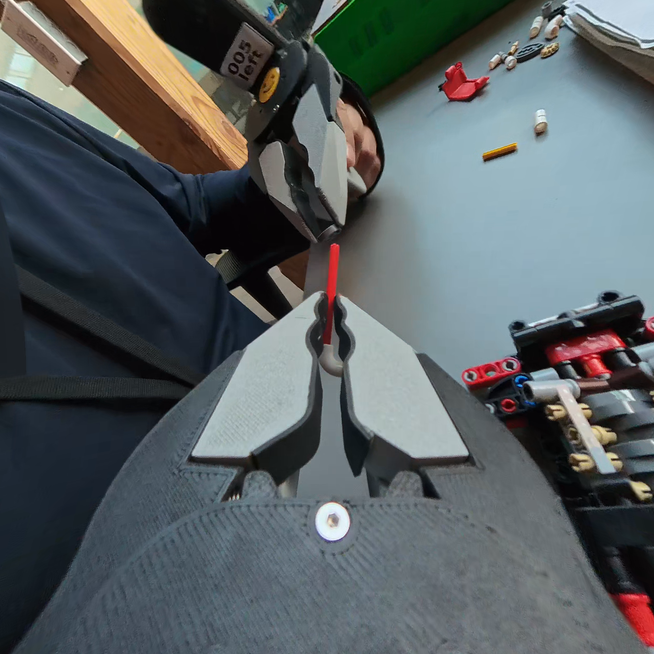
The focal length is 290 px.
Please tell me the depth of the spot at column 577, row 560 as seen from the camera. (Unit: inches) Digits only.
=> 1.9
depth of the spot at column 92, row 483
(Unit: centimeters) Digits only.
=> 18.2
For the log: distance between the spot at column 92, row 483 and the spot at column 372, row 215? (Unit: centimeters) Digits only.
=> 30.2
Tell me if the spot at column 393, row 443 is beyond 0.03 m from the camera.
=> yes
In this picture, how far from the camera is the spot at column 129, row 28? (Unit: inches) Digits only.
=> 25.8
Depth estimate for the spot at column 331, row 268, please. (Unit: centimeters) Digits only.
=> 15.3
